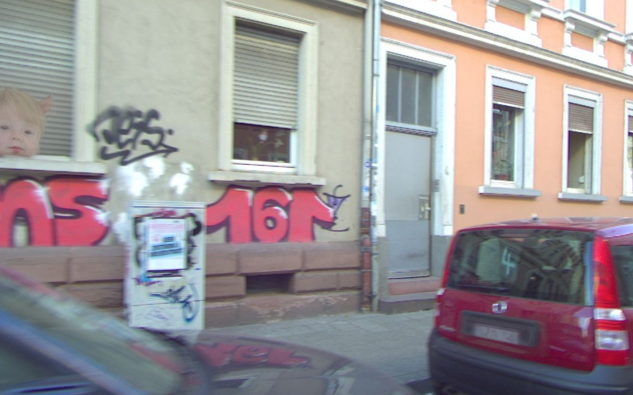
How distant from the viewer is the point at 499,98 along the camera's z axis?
8632mm

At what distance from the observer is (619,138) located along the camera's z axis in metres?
10.7

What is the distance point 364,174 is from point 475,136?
8.26 feet

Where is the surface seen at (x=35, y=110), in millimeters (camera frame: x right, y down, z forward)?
(-3027, -902, 5225)

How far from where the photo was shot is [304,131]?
648 centimetres

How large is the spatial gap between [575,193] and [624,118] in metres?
2.60

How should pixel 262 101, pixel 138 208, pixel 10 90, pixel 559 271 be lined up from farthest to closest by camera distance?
pixel 262 101 → pixel 10 90 → pixel 138 208 → pixel 559 271

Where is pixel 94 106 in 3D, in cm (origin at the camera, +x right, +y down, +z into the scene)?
(-233, -92, 511)

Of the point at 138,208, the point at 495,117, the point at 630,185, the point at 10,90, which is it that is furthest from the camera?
the point at 630,185

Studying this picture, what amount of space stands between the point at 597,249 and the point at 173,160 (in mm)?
4277

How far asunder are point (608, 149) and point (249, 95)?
818 centimetres

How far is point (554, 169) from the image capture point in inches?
371

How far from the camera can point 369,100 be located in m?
6.96

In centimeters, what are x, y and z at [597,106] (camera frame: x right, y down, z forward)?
(577, -180, 1019)

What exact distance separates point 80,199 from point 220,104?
189 centimetres

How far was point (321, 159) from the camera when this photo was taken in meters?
6.61

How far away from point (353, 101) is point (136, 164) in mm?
3095

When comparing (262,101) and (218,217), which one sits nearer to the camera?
(218,217)

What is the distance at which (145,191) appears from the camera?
213 inches

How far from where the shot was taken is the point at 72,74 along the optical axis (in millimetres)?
5139

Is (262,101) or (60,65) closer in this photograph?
(60,65)

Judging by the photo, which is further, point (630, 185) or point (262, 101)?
point (630, 185)

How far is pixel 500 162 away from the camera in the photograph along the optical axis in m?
9.22
